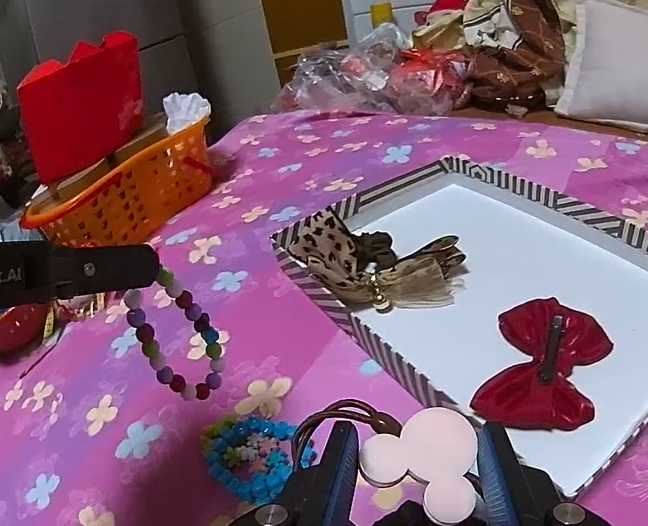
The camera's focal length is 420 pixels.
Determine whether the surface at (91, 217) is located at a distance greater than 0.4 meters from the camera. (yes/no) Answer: Yes.
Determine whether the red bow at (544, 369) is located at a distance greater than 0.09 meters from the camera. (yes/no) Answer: Yes.
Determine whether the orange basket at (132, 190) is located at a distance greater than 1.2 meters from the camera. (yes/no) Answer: No.
